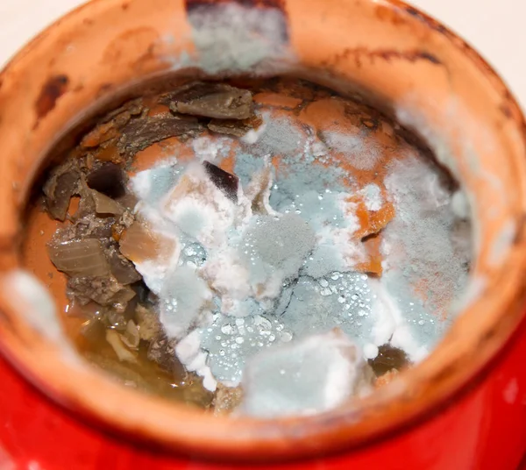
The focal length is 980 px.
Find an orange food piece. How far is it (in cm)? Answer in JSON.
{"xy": [145, 244], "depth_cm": 30.2}
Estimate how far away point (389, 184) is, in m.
0.299
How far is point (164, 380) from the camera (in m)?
0.296
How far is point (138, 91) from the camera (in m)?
0.278
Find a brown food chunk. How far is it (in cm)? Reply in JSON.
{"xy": [212, 101], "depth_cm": 29.1}
